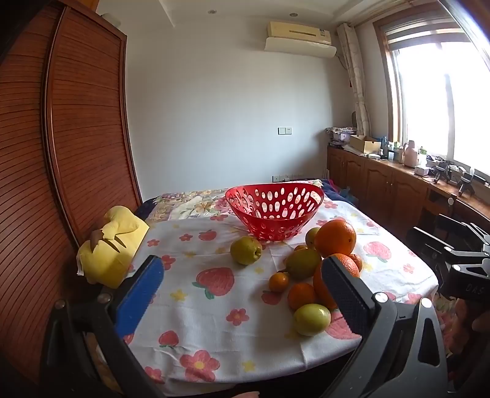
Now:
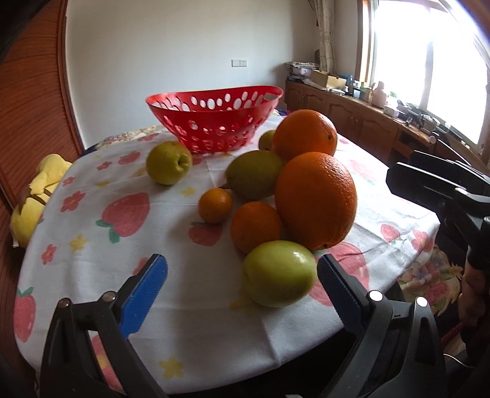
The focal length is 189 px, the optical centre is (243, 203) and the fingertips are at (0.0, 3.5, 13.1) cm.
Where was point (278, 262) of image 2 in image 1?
[311, 313]
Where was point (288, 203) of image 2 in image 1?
[320, 284]
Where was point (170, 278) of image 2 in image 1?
[250, 321]
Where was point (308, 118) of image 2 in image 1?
[338, 227]
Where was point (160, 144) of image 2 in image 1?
[243, 239]
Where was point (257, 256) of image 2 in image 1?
[301, 310]
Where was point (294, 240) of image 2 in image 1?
[321, 303]
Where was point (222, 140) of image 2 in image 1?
[281, 235]
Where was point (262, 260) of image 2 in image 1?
[303, 312]
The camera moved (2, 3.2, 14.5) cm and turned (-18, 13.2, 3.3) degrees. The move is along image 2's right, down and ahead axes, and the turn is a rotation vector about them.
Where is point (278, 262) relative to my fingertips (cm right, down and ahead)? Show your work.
In image 1: (311, 313)
Lens distortion: too large to triangulate
Estimated depth ≈ 11.3 cm
Right of the camera ≈ 2.2 cm
Down from the camera ≈ 3.7 cm
Offset = (right, down, depth) - fingertips = (2.2, 3.7, 11.3) - (0.0, 3.5, 13.1) = (2.2, 0.2, -1.8) cm
Is that point where the fingertips would close? maybe
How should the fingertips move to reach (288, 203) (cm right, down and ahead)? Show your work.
In image 1: (320, 284)
Lens distortion: too large to triangulate
Estimated depth ≈ 14.8 cm
Right of the camera = (x - centre x) · depth / focal length = (288 - 243) · 14.8 / 189 = 3.5 cm
Down from the camera = (y - centre y) · depth / focal length = (203 - 203) · 14.8 / 189 = 0.0 cm
Offset = (right, down, depth) - fingertips = (3.5, 0.0, 14.8) - (0.0, 3.5, 13.1) = (3.5, -3.5, 1.7) cm
Is that point where the fingertips would close? no
